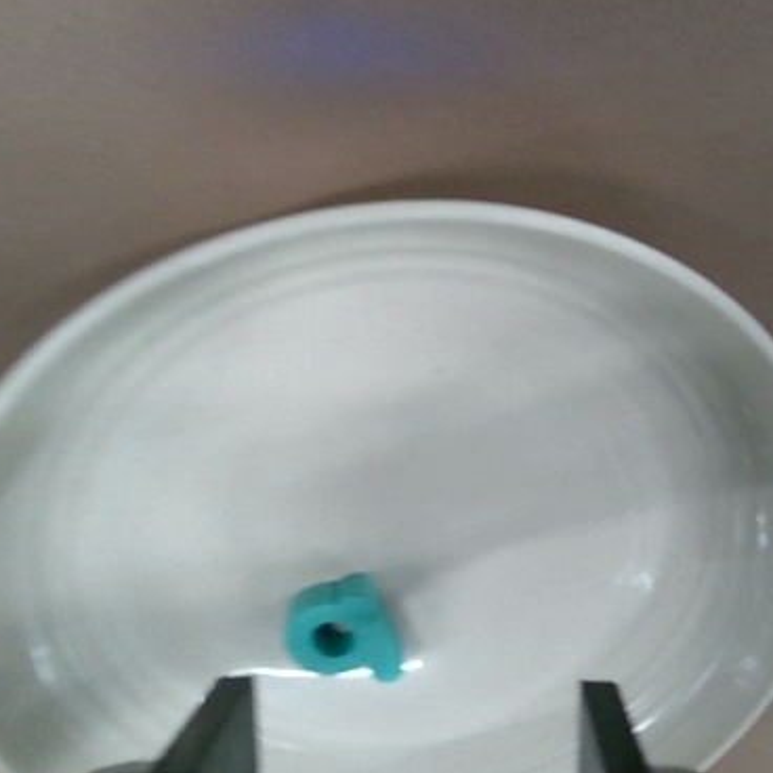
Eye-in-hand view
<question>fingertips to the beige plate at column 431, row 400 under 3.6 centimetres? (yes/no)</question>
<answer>no</answer>
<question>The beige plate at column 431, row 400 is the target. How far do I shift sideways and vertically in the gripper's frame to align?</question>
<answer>0.1 centimetres to the right and 6.3 centimetres up</answer>
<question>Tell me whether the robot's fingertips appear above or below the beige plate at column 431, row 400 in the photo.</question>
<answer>below</answer>
